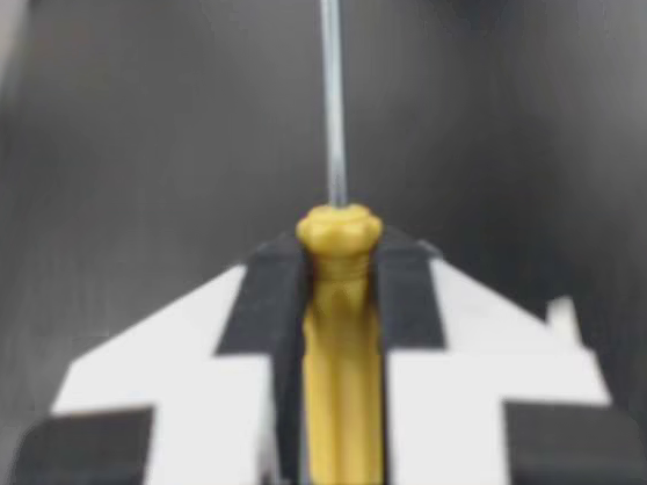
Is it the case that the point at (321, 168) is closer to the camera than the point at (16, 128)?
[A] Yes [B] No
[A]
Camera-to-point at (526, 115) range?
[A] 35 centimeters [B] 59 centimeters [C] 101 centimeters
[A]
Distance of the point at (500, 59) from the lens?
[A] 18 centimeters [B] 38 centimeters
[B]
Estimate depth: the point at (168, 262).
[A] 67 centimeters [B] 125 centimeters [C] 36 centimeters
[C]
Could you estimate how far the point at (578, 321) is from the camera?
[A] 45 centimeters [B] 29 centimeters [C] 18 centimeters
[B]
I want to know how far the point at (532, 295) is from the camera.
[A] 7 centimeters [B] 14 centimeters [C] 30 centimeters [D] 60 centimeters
[C]
